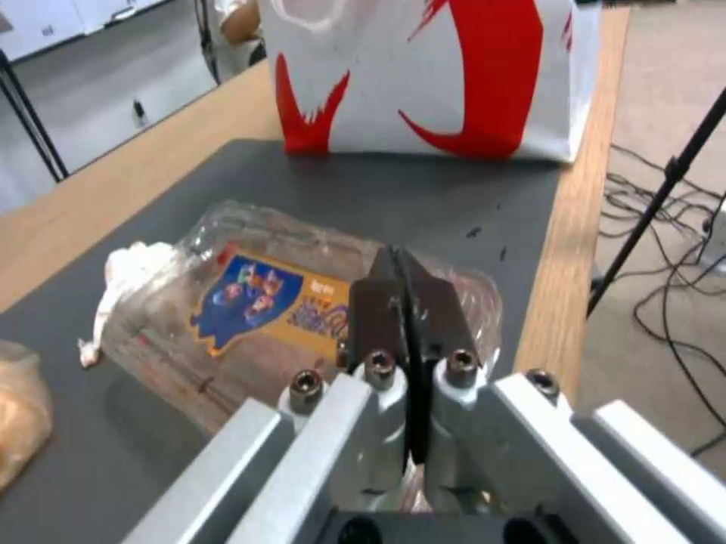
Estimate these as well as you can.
Input: How far back from the lens is the spot at (40, 512)?
Output: Estimated at 184 millimetres.
Input: How far back from the lens is the spot at (532, 266)?
Output: Estimated at 229 millimetres.
Input: How far back from the lens is the spot at (317, 169)?
Output: Estimated at 382 millimetres.
Input: How far back from the lens is the spot at (679, 250)?
Output: Estimated at 1232 millimetres.
Input: How far back from the lens is the spot at (345, 171)?
Output: Estimated at 364 millimetres.
Input: How far back from the lens is the spot at (171, 387)?
Output: Estimated at 185 millimetres.
Input: What distance is the spot at (634, 465) from the camera at?
Output: About 68 millimetres from the camera.
Input: Please give distance of the spot at (40, 512) from the spot at (532, 266).
Output: About 290 millimetres apart.
